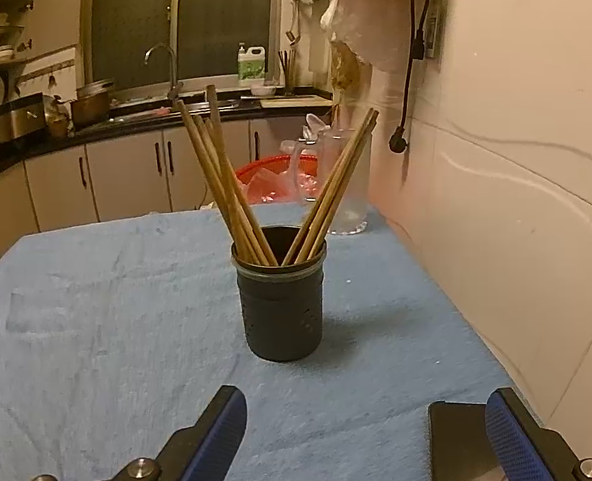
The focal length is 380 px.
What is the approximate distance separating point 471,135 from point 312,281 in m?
0.385

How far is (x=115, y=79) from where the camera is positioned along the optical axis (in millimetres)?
1917

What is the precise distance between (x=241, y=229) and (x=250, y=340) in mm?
103

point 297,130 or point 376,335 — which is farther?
point 297,130

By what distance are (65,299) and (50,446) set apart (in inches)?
9.36

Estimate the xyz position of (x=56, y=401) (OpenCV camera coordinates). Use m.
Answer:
(-0.235, 0.139, 0.287)

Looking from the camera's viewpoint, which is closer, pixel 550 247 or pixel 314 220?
pixel 314 220

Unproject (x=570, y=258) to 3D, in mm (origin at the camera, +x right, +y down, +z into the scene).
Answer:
(292, 11, 334)

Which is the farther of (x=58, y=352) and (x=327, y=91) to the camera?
(x=327, y=91)

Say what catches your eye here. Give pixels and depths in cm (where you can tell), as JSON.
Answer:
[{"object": "dark round utensil holder", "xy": [282, 300], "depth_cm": 30.8}, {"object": "clear jug", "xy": [359, 196]}]

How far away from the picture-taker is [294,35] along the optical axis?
5.865 ft

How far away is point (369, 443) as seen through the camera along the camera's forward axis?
25.2 cm

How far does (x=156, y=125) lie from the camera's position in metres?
1.482

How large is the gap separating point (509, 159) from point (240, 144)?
1.260 m

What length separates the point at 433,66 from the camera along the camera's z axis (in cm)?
62.3

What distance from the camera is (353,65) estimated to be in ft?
3.581

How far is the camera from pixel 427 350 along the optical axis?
1.125ft

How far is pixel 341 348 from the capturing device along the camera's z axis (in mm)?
352
